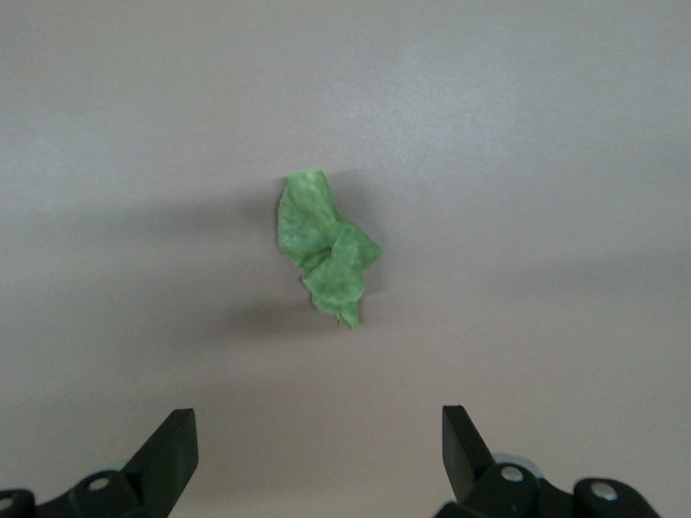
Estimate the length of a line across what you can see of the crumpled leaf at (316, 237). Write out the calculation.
True size ≈ 10.8 cm
Edge pixels: (283, 192), (361, 296)
Apparent size = sqrt((361 - 283)^2 + (296 - 192)^2) = 130 px
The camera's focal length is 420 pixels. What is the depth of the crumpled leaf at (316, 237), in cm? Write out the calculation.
Depth = focal length * true size / apparent size = 420 * 10.8 / 130 = 34.9 cm
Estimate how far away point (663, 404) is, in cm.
39.5
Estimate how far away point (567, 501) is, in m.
0.100
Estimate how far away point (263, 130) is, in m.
0.341
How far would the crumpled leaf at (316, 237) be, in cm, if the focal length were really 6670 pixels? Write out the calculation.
Depth = focal length * true size / apparent size = 6670 * 10.8 / 130 = 554.1 cm
